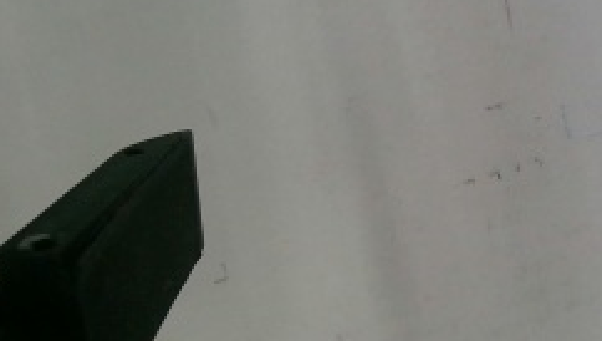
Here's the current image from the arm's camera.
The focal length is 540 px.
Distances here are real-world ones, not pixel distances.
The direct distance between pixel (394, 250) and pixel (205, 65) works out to 4 inches.
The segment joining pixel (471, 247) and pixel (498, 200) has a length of 1 inch.
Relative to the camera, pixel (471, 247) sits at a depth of 9 inches.
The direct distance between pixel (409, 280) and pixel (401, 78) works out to 3 inches.
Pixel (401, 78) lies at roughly 8 inches from the camera.
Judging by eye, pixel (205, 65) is 8 inches from the camera.
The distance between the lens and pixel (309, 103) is 8 inches.
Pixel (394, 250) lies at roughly 9 inches from the camera.
